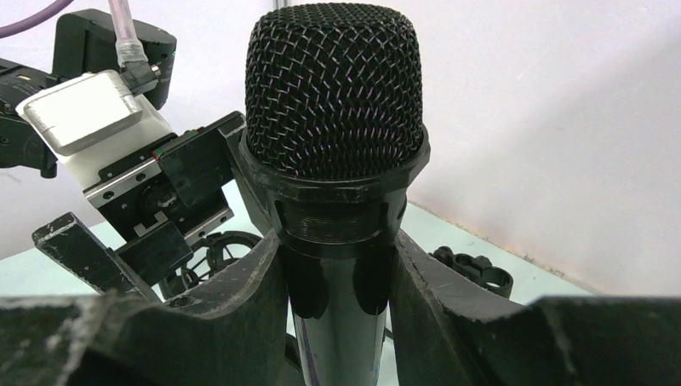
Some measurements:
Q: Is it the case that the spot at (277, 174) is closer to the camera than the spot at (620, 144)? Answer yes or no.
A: Yes
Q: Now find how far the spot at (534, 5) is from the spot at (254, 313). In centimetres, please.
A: 58.7 cm
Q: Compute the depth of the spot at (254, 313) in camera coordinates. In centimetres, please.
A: 7.4 cm
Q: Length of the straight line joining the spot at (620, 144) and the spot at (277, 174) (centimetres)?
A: 56.5 cm
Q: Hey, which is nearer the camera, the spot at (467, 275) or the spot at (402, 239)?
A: The spot at (402, 239)
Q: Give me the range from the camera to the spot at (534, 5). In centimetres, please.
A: 50.1 cm
